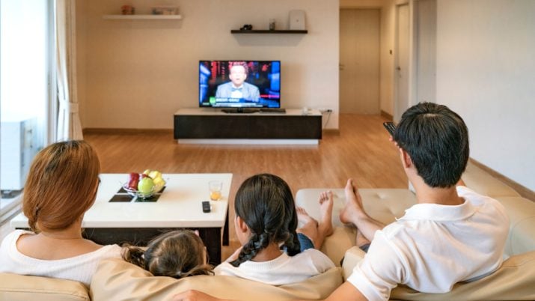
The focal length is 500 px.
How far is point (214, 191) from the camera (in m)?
2.84
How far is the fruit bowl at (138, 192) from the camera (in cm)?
280.7
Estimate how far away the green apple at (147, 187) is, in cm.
276.8
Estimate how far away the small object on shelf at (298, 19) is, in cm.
755.9
